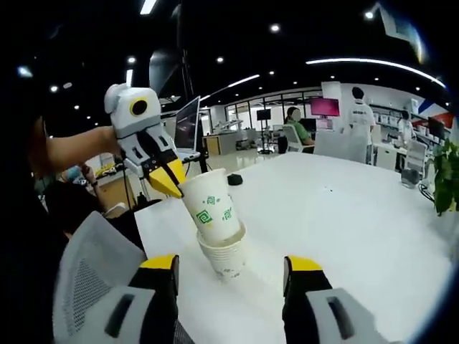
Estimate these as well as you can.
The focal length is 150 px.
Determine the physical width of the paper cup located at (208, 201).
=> My estimate is 5.6cm.
